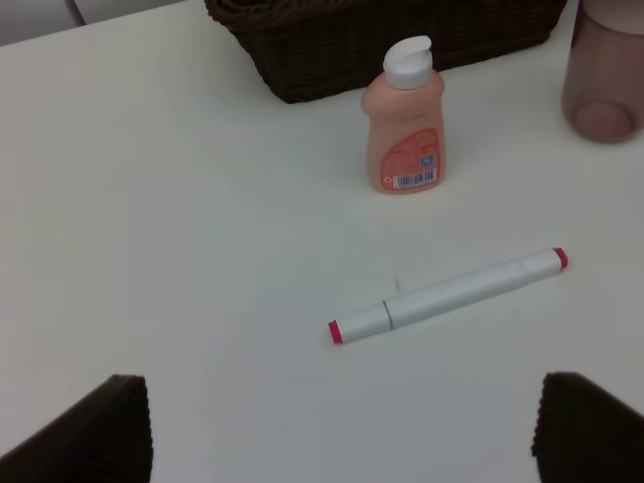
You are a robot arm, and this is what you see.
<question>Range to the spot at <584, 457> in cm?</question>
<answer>9.8cm</answer>
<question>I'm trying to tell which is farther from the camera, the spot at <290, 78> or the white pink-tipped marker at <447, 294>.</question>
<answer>The spot at <290, 78></answer>
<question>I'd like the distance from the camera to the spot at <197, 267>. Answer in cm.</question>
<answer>42.7cm</answer>
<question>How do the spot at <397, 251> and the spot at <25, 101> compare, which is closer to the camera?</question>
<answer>The spot at <397, 251></answer>
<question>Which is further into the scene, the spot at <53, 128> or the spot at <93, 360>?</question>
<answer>The spot at <53, 128></answer>
